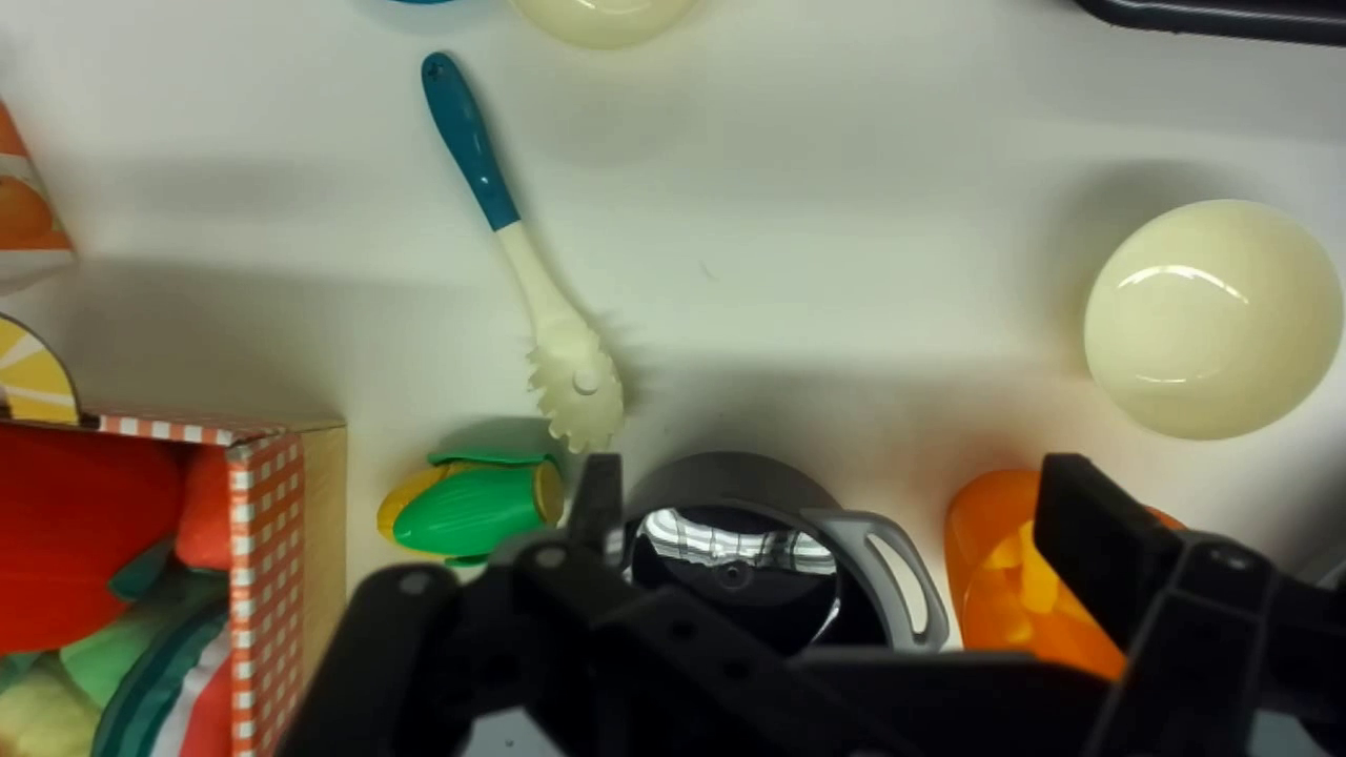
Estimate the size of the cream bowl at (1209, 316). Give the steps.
True size ≈ 7.8 cm
Opposite edges: (1131, 237), (1297, 403)
Apparent size = √((1297 - 1131)² + (403 - 237)²) = 235 px
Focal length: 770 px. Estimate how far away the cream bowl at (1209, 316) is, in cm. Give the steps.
Depth = focal length × true size / apparent size = 770 × 7.8 / 235 = 25.6 cm
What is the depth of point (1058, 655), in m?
0.259
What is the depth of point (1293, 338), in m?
0.260
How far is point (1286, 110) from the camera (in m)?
0.275
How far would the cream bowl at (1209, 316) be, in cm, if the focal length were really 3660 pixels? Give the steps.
Depth = focal length × true size / apparent size = 3660 × 7.8 / 235 = 121.5 cm
